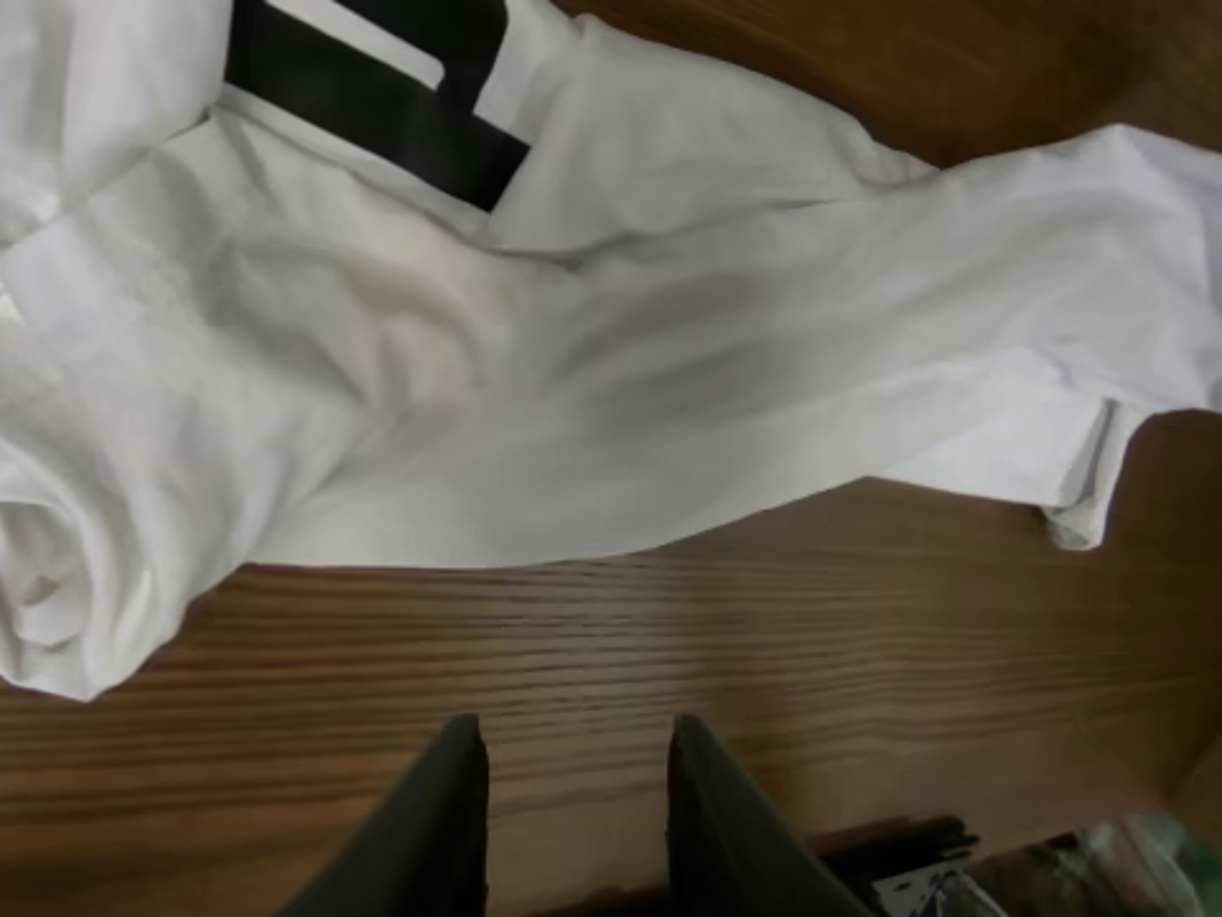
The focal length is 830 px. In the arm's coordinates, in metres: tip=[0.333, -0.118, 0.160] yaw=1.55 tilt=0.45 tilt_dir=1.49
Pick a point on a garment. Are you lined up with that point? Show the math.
Garment: pixel (286, 281)
Spot straight below the gripper: (345, 371)
Gap right in the picture ≈ -0.009 m
Gap up in the picture ≈ 0.021 m
Picture right, in the arm's axes = (cos(yaw), sin(yaw)) = (cos(1.55), sin(1.55)) = (0.021, 1.000)
Picture up, in the arm's axes = (-sin(yaw), cos(yaw)) = (-1.000, 0.021)
Move = gap right · picture right + gap up · picture up = -0.009 · (0.021, 1.000) + 0.021 · (-1.000, 0.021) = (-0.021, -0.009) m
New position = tip + move = (0.333, -0.118) + (-0.021, -0.009) = (0.312, -0.127) m
Distance to move = √((-0.021)² + (-0.009)²) = 0.023 m
Lined up (within 0.02 m)? 0.023 ≥ 0.02, so no
